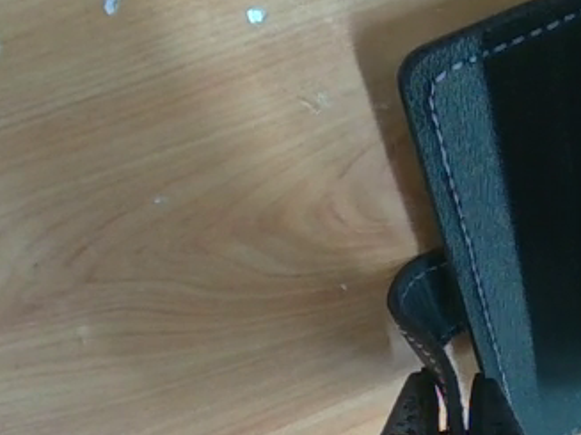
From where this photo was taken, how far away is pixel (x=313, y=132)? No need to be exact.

Approximately 0.12 m.

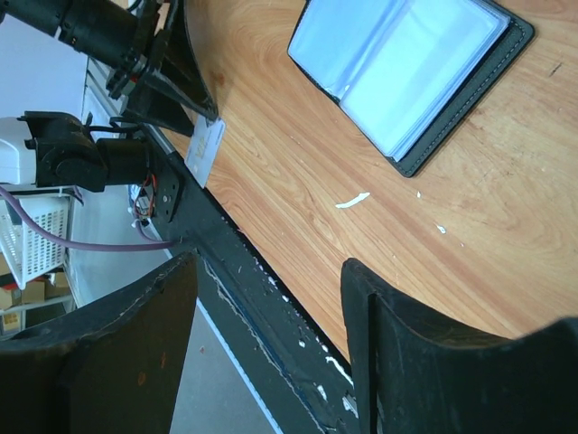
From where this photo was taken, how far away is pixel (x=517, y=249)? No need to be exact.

Approximately 0.21 m.

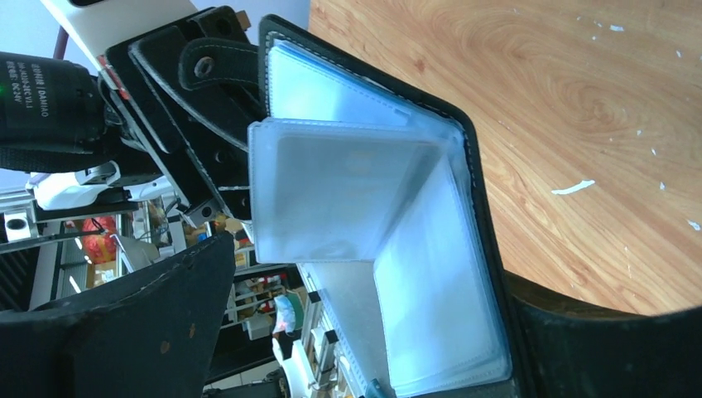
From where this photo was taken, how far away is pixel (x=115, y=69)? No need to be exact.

Approximately 0.15 m.

